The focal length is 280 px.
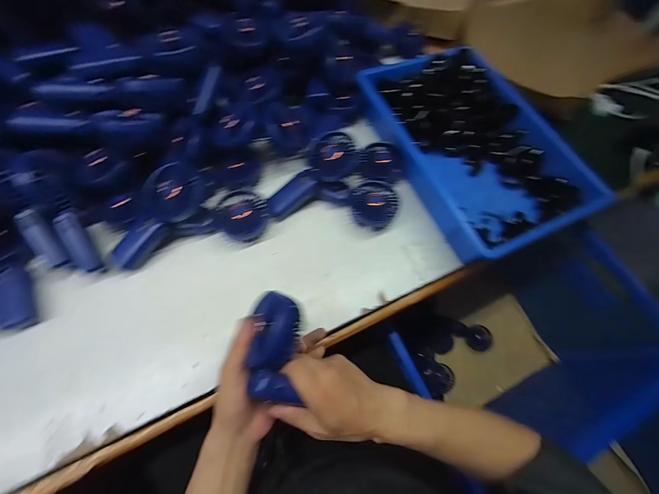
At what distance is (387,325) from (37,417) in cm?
55.1

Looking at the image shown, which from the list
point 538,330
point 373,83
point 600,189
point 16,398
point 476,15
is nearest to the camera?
point 16,398

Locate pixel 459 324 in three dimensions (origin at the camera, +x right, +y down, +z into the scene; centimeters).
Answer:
(48.8, 29.0, 103.8)

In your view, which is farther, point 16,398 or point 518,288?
point 518,288

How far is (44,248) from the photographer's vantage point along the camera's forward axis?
15.64 inches

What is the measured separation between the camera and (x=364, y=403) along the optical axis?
11.90 inches

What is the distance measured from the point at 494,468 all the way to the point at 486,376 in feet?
2.823

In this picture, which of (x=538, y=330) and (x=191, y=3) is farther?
(x=538, y=330)

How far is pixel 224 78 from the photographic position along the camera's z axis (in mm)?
491

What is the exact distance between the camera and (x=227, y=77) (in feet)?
1.619

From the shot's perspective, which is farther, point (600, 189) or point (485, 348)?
point (485, 348)

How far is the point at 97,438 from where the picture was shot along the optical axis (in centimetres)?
35.0

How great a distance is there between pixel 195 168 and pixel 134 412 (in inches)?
13.99

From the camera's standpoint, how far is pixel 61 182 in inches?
15.60

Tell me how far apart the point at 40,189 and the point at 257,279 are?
1.031 ft

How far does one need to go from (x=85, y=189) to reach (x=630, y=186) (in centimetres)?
109.3

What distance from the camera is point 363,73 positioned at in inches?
21.92

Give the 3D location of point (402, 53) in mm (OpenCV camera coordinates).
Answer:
(194, -512, 732)

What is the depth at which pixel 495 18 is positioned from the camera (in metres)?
0.898

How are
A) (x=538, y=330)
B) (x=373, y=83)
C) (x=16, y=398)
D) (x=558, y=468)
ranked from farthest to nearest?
(x=538, y=330) → (x=373, y=83) → (x=16, y=398) → (x=558, y=468)

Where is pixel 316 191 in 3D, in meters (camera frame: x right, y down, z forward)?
(-0.023, -0.097, 0.483)

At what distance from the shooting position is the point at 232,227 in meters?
0.458

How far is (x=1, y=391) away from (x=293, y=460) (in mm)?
416
